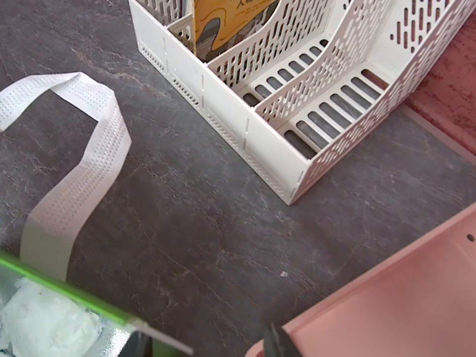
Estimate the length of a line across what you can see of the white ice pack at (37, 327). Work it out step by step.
Physical span: about 8.6 cm
Edge pixels: (2, 307), (83, 354)
Apparent span = sqrt((83 - 2)^2 + (354 - 307)^2) = 94 px
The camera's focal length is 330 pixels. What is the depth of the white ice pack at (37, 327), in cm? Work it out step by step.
Distance from the camera = focal length * physical span / apparent span = 330 * 8.6 / 94 = 30.2 cm
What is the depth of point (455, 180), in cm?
40.9
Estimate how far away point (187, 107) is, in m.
0.47
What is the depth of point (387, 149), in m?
0.43
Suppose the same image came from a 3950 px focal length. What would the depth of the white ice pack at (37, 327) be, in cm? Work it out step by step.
Distance from the camera = focal length * physical span / apparent span = 3950 * 8.6 / 94 = 361.4 cm
